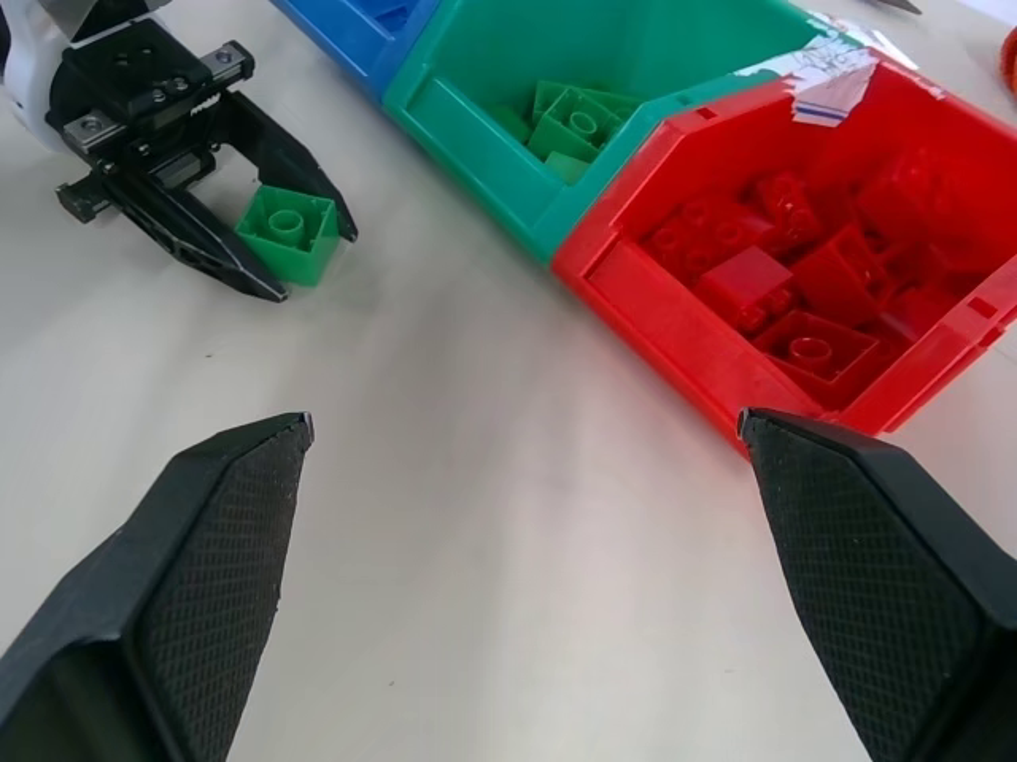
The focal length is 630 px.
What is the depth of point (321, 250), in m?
0.240
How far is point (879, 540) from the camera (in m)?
0.068
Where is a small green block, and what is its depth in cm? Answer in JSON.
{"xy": [291, 229], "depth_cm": 24.1}
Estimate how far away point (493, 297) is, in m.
0.260
